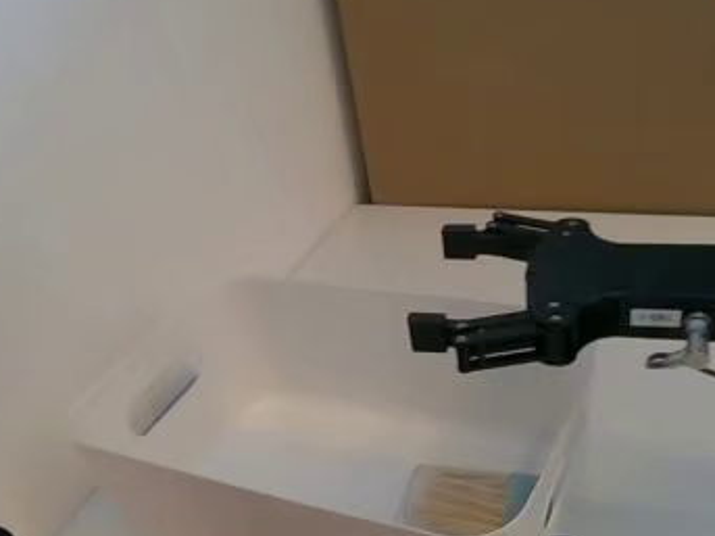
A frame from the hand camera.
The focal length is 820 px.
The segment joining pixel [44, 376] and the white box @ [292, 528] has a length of 24.5 cm.
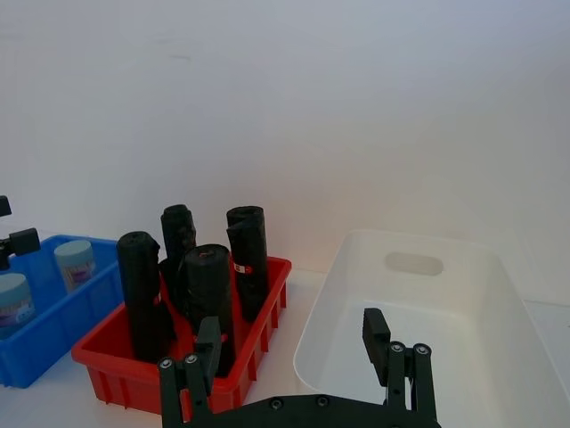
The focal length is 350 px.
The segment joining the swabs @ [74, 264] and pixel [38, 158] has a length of 32.2 cm.
